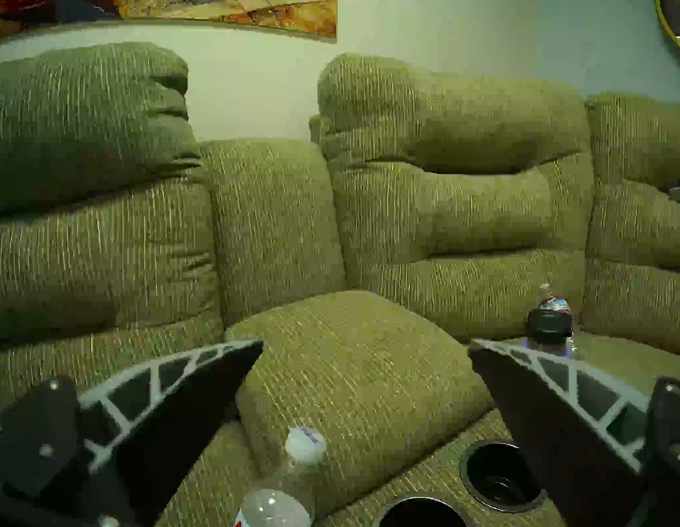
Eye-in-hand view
[request] How far is pixel column 404, row 329 from where the picture was taken? (Unit: inches) Answer in a sentence.
[reply] Pixel column 404, row 329 sits 19.6in from the camera.
[request] Compute the depth of pixel column 206, row 85 in camera coordinates. (Unit: inches) Answer in a sentence.
[reply] Measured from the camera, pixel column 206, row 85 is 32.2in away.
[request] Please report the distance between the lens and pixel column 476, row 54. (Unit: inches) Answer in a sentence.
[reply] Looking through the camera, pixel column 476, row 54 is about 47.3in away.
[request] Hey, which is nearer the camera, pixel column 557, row 416 or pixel column 315, row 282? Answer in a sentence.
[reply] Of pixel column 557, row 416 and pixel column 315, row 282, the lower depth value goes to pixel column 557, row 416.
